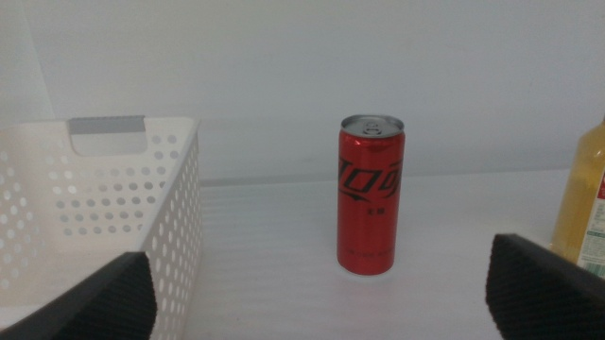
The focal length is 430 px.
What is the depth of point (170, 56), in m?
0.531
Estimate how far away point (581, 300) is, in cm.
8.2
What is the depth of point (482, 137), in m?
0.623
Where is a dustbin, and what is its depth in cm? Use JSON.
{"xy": [95, 217], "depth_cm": 42.7}
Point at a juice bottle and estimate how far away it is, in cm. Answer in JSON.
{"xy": [585, 204], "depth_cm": 36.8}
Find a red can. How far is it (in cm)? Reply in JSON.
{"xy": [371, 193], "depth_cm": 35.4}
